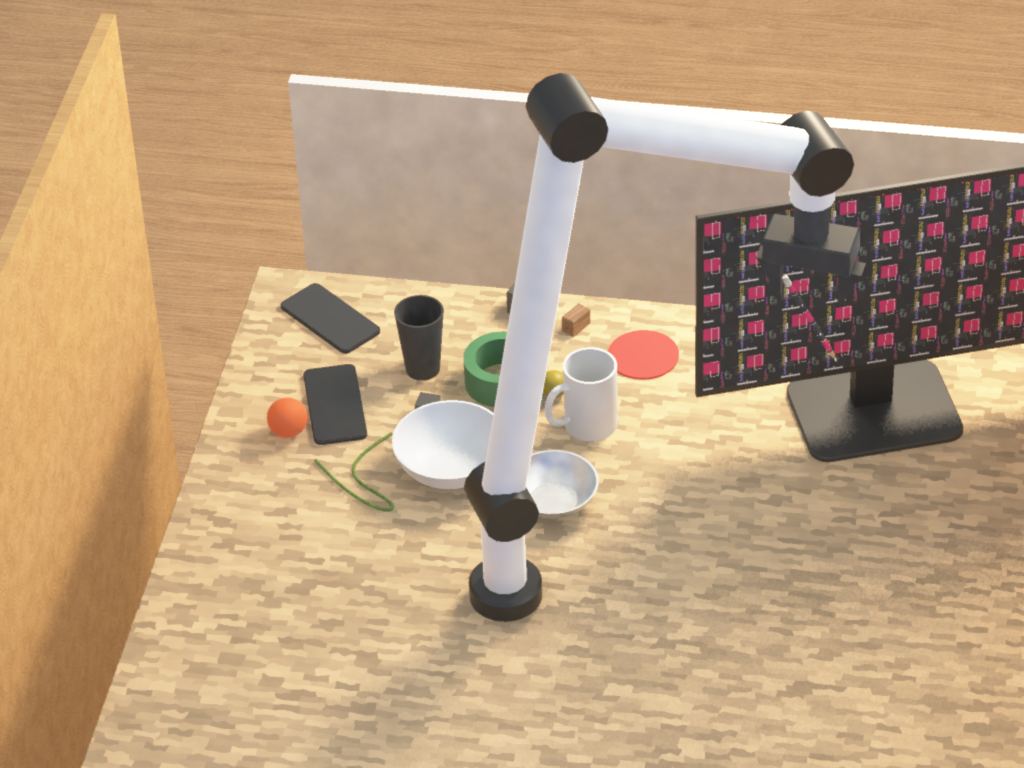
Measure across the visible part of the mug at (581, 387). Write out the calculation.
True size ≈ 12.5 cm
Edge pixels: (581, 349), (581, 439)
Size in the image = 439 - 349 = 90 px
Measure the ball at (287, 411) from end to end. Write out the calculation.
True size ≈ 5.6 cm
Edge pixels: (287, 397), (287, 437)
Size in the image = 437 - 397 = 40 px
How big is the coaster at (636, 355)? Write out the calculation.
True size ≈ 9.6 cm
Edge pixels: (611, 355), (678, 355)
Size in the image = 678 - 611 = 67 px
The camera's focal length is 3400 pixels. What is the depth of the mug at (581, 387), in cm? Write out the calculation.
Distance = focal length × true size / size in the image = 3400 × 12.5 / 90 = 472.2 cm
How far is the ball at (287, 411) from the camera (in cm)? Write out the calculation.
Distance = focal length × true size / size in the image = 3400 × 5.6 / 40 = 476.0 cm
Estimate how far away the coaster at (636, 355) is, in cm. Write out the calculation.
Distance = focal length × true size / size in the image = 3400 × 9.6 / 67 = 487.2 cm
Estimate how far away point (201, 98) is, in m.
6.62
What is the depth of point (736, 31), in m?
6.72
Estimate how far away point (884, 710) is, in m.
4.33
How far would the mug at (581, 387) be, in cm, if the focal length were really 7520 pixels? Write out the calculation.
Distance = focal length × true size / size in the image = 7520 × 12.5 / 90 = 1044.4 cm
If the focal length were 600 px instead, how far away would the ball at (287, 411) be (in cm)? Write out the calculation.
Distance = focal length × true size / size in the image = 600 × 5.6 / 40 = 84.0 cm
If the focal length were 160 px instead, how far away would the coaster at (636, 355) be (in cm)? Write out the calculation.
Distance = focal length × true size / size in the image = 160 × 9.6 / 67 = 22.9 cm
